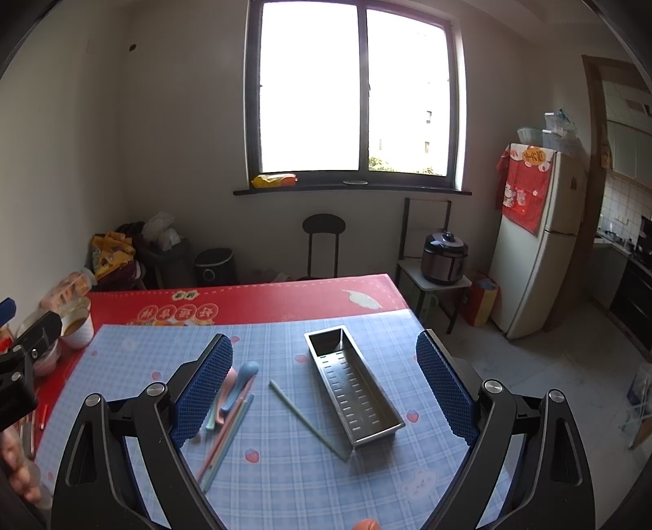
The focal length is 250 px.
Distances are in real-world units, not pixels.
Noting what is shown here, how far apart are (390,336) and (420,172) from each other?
1383mm

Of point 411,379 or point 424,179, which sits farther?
point 424,179

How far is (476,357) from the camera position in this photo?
1.35 m

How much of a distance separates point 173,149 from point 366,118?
3.833ft

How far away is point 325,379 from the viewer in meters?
0.44

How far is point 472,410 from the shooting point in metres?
0.06

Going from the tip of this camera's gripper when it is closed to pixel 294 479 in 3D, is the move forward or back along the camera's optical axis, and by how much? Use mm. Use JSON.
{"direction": "forward", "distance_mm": 161}

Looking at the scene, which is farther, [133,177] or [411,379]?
[133,177]

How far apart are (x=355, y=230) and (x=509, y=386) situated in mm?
1401

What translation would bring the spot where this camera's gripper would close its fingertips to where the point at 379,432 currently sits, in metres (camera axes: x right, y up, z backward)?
(0.100, -0.244, -0.236)

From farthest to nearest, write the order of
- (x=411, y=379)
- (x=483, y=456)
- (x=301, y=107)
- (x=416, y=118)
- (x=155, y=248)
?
1. (x=416, y=118)
2. (x=301, y=107)
3. (x=155, y=248)
4. (x=411, y=379)
5. (x=483, y=456)

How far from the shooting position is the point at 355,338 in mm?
587

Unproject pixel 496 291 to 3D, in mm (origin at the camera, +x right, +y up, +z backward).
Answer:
(1262, -148, -1493)

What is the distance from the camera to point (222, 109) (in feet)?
3.63

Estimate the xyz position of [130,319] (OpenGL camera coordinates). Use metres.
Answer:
(-0.606, -0.153, -0.620)

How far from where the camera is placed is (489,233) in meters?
1.65

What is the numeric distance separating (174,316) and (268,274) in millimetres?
914

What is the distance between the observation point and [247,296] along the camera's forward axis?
2.473 feet

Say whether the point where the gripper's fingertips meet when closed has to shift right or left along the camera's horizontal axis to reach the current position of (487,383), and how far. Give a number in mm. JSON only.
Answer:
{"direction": "right", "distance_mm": 57}

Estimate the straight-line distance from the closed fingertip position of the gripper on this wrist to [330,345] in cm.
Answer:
46.0

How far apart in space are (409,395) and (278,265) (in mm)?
1229

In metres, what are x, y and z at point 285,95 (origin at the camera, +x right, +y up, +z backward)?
(-0.219, 1.048, -1.233)

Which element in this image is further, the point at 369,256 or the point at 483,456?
the point at 369,256

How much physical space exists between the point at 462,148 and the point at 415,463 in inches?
70.60

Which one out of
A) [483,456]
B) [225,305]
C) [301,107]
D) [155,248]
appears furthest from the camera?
[301,107]

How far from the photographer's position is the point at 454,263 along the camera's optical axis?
4.098 feet

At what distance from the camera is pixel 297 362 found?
0.52 meters
